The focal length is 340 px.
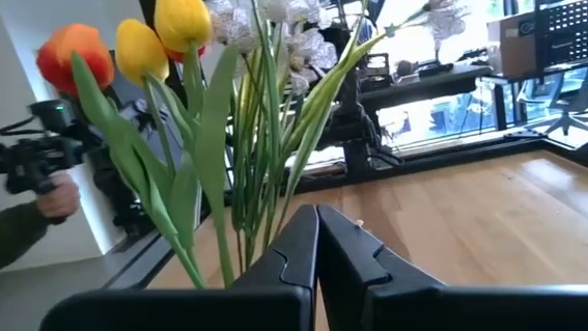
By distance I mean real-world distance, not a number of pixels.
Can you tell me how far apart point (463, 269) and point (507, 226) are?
11.6cm

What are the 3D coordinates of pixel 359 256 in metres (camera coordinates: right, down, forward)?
(0.014, 0.019, 0.071)

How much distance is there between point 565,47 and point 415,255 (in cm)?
231.5

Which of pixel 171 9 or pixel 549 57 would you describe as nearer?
pixel 171 9

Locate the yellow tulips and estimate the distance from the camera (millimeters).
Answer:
(179, 16), 199 millimeters

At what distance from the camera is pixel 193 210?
0.21 m

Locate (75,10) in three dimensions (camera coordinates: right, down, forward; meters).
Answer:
(-1.579, -1.114, 2.366)

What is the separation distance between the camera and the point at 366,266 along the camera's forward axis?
0.07 metres

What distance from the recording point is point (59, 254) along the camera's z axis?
3.21m

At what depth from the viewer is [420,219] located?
1.760 feet

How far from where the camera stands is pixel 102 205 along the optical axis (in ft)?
10.42

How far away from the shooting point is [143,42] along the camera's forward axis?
217 millimetres

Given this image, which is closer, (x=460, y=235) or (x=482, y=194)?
(x=460, y=235)

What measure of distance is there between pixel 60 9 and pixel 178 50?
9.202 ft

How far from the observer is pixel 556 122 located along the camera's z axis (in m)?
3.07

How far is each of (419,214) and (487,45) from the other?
7.463 feet

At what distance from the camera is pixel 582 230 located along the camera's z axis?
418 millimetres

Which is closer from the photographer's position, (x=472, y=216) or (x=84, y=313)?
(x=84, y=313)
